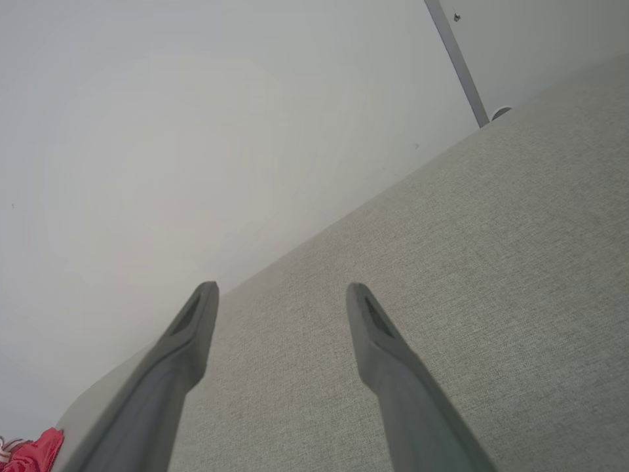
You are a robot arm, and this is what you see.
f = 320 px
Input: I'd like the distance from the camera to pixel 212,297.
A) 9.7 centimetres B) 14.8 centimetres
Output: A
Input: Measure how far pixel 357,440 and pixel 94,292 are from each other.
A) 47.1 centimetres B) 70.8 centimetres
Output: B
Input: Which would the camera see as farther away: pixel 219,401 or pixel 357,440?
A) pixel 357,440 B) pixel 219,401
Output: B
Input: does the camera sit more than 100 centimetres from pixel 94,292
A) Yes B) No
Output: B
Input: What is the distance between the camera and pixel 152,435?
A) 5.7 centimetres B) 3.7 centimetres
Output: A
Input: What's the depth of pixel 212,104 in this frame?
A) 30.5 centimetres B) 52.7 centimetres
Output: B
